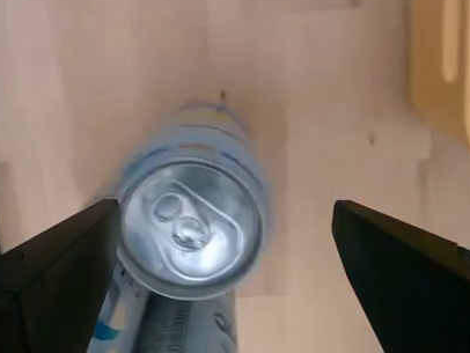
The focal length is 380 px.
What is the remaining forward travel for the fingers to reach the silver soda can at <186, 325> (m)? 0.036 m along the approach axis.
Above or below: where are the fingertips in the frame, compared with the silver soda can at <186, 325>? The fingertips appear above the silver soda can at <186, 325> in the frame.
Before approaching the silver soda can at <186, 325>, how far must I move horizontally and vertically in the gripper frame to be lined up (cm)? It's 1.7 cm left and 7.8 cm down.
